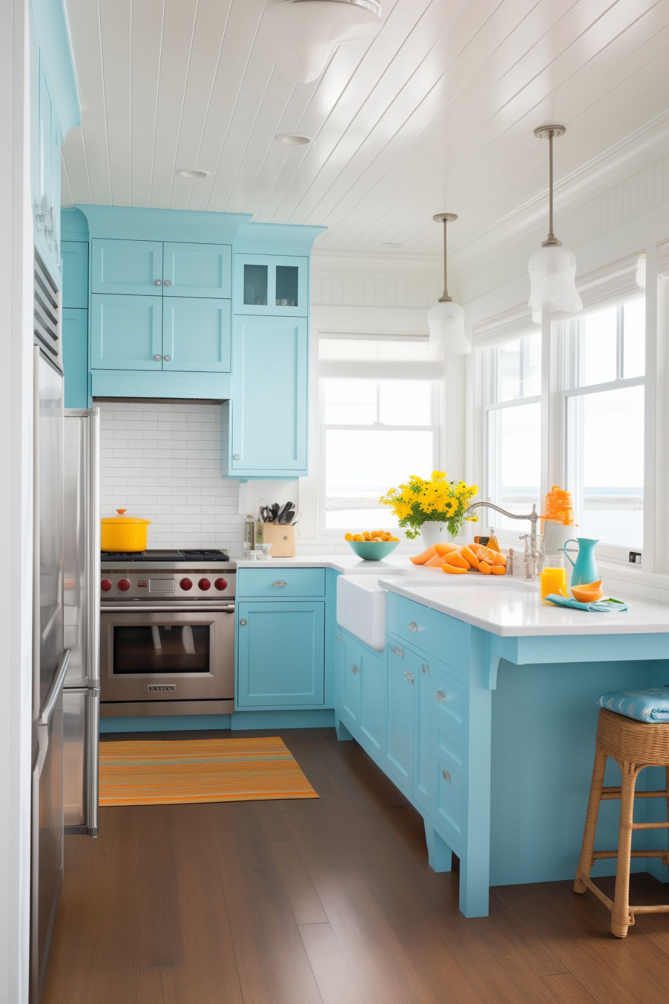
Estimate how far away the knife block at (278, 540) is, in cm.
509.8
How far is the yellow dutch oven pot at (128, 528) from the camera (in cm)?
484.4
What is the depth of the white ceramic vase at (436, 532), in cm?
481.6
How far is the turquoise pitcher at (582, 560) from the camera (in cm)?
307.6
